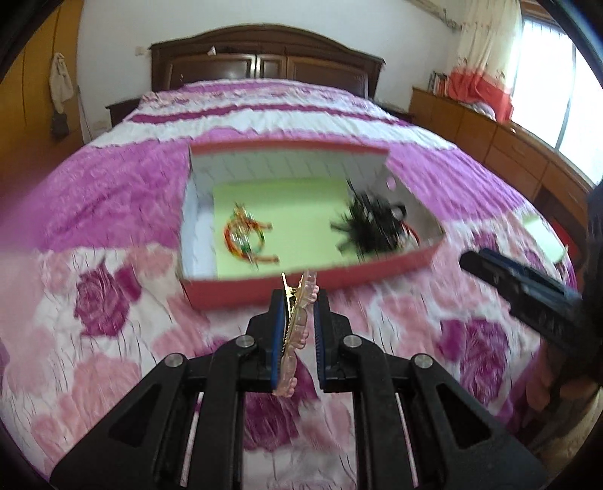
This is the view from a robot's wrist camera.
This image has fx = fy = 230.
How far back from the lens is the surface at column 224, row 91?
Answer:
approx. 1.167 m
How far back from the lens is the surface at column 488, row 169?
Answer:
approx. 1.238 m
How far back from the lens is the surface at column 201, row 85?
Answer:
approx. 1.169 m
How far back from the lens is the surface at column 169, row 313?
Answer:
approx. 0.169 m
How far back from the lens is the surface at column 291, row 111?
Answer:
approx. 0.796 m
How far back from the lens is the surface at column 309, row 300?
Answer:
approx. 0.109 m
